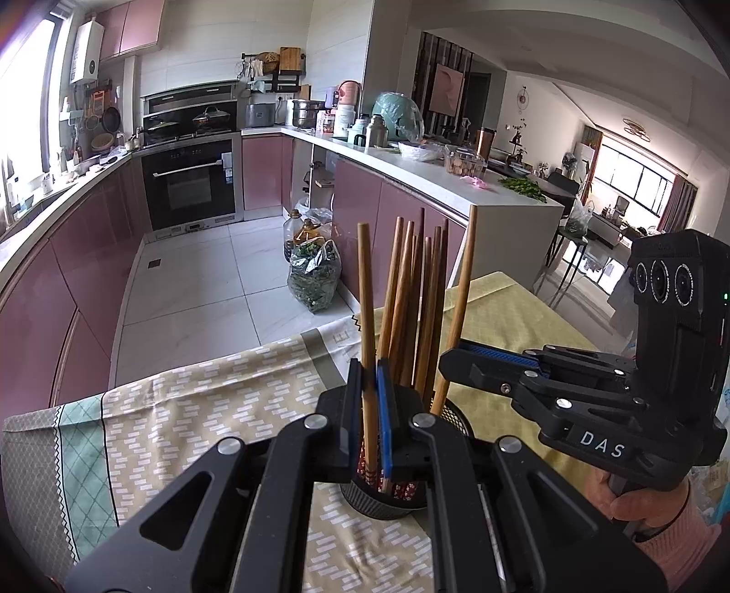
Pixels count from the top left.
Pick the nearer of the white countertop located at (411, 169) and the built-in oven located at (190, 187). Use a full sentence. Between the white countertop located at (411, 169) and the built-in oven located at (190, 187), the one more in the foreground is the white countertop.
